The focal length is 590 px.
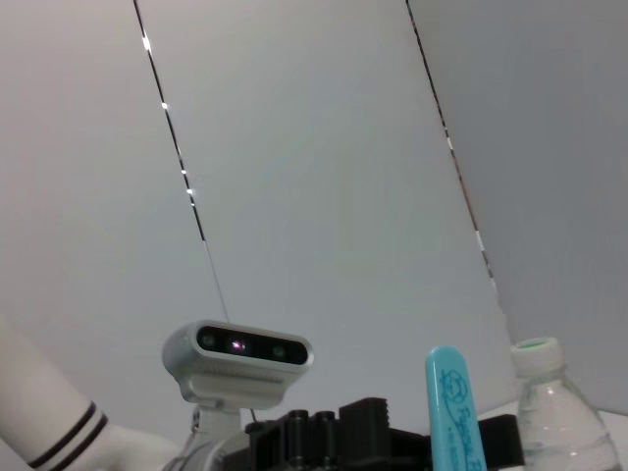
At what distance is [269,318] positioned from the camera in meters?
0.828

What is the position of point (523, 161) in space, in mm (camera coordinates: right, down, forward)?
(259, -97, 762)

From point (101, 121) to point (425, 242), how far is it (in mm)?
487

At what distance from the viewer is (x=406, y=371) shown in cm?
86.6

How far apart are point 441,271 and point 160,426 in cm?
45.0

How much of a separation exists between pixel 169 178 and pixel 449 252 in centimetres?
42.4

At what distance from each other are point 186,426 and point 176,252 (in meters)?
0.231

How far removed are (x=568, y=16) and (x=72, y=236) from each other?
0.643m

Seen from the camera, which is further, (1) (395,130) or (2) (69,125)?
(1) (395,130)

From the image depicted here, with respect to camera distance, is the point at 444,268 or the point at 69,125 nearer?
the point at 69,125

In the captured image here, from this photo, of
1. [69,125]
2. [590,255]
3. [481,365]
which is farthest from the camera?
[481,365]

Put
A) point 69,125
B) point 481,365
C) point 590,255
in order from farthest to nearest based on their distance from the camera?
point 481,365 → point 69,125 → point 590,255

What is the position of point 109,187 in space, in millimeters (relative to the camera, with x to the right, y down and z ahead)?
(-280, -66, 793)

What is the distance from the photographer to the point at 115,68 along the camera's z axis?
810mm

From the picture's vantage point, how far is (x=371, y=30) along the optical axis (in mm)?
905

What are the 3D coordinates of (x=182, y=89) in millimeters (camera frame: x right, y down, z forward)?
(-193, -205, 830)

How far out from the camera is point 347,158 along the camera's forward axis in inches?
34.51

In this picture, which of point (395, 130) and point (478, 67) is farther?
point (395, 130)

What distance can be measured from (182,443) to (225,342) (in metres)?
0.511

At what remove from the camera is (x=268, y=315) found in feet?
2.718

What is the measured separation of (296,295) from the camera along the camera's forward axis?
0.840 metres

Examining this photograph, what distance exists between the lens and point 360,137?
34.81 inches

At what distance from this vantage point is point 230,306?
81.8cm
